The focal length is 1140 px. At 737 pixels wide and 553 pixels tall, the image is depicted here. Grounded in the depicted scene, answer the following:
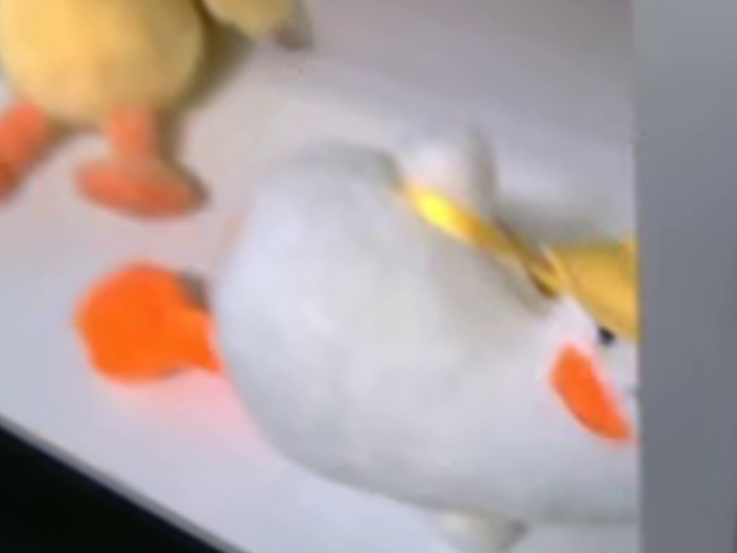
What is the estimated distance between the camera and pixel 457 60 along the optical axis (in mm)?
355

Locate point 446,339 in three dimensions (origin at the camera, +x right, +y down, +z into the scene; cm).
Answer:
(1.6, 1.3, 23.1)

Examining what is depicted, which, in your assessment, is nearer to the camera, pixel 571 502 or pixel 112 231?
pixel 571 502

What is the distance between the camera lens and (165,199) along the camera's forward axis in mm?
346

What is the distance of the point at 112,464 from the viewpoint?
305mm

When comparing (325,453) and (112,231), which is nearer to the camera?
(325,453)

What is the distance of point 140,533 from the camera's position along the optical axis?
1.213 ft

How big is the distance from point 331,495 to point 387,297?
2.92 inches

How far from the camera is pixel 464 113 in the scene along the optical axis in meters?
0.359

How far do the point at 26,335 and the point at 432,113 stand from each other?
0.458 feet

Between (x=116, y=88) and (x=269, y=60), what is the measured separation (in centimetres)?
5.6

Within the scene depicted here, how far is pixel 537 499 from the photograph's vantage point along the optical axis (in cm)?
23.2

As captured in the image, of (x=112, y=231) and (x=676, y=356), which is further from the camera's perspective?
(x=112, y=231)

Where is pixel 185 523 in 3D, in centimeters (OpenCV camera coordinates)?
(-4.5, 6.3, 29.3)

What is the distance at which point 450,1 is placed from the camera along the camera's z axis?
338 mm

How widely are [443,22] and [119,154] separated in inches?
4.12

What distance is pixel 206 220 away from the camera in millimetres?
348
